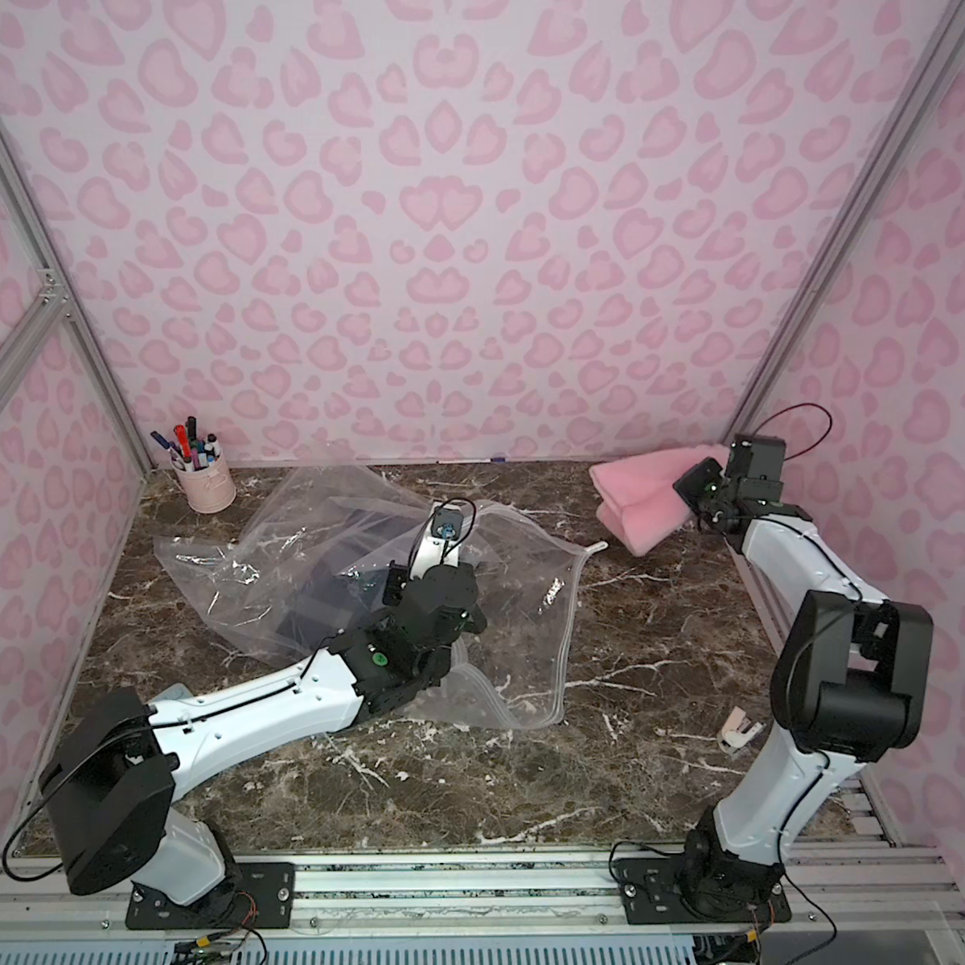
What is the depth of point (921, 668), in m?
0.50
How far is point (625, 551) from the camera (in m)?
1.00
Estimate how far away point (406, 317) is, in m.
1.03
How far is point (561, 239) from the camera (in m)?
0.94
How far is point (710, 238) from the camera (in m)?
0.93
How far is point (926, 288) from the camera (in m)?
0.79
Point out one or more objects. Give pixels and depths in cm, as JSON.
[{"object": "pink pen holder cup", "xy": [213, 487], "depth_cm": 110.4}]
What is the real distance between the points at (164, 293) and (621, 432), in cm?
89.1
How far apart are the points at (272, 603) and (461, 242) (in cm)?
63.7
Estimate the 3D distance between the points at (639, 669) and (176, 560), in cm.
76.6
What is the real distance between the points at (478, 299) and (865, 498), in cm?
67.1
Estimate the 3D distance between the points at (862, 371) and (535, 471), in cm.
54.5
